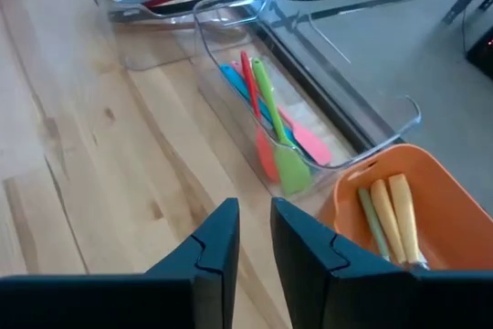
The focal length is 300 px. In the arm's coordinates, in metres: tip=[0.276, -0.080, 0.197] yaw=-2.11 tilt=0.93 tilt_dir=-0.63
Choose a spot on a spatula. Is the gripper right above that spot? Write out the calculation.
Spatula: at (293, 170)
Where the gripper would land: (214, 297)
Offset right in the image ≈ 0.091 m
Offset up in the image ≈ 0.145 m
Image right, in the arm's axes = (cos(yaw), sin(yaw)) = (cos(-2.11), sin(-2.11)) = (-0.513, -0.858)
Image up, in the arm's axes = (-sin(yaw), cos(yaw)) = (0.858, -0.513)
Move = offset right · image right + offset up · image up = 0.091 · (-0.513, -0.858) + 0.145 · (0.858, -0.513) = (0.078, -0.152) m
New position = tip + move = (0.276, -0.080) + (0.078, -0.152) = (0.354, -0.232) m
Distance to move = √(0.078² + (-0.152)²) = 0.171 m
Lined up (within 0.02 m)? 0.171 ≥ 0.02, so no
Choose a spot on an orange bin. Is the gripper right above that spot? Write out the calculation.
Orange bin: at (464, 241)
Where the gripper would land: (214, 297)
Offset right in the image ≈ 0.265 m
Offset up in the image ≈ 0.056 m
Image right, in the arm's axes = (cos(yaw), sin(yaw)) = (cos(-2.11), sin(-2.11)) = (-0.513, -0.858)
Image up, in the arm's axes = (-sin(yaw), cos(yaw)) = (0.858, -0.513)
Move = offset right · image right + offset up · image up = 0.265 · (-0.513, -0.858) + 0.056 · (0.858, -0.513) = (-0.088, -0.256) m
New position = tip + move = (0.276, -0.080) + (-0.088, -0.256) = (0.188, -0.336) m
Distance to move = √((-0.088)² + (-0.256)²) = 0.271 m
Lined up (within 0.02 m)? 0.271 ≥ 0.02, so no
